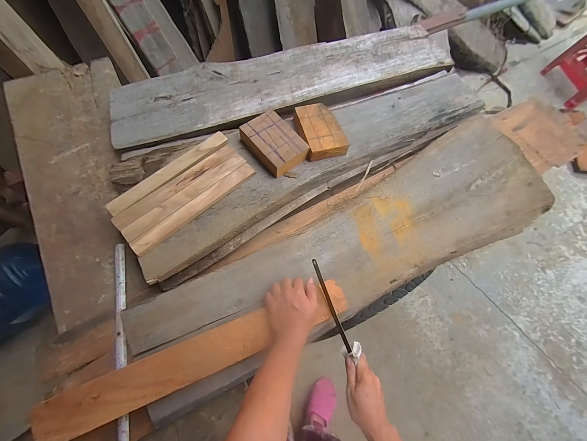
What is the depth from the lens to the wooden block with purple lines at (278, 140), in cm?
62.5
